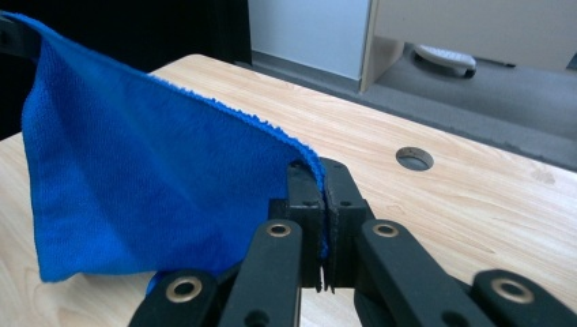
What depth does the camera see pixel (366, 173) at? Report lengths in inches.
Depth: 15 inches.
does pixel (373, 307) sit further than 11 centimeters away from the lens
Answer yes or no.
No.
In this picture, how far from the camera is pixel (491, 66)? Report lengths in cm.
181 centimeters.
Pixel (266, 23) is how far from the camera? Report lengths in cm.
182 centimeters from the camera.
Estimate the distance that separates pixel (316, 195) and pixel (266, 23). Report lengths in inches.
About 77 inches, straight-line.
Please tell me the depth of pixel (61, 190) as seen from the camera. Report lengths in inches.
9 inches from the camera.
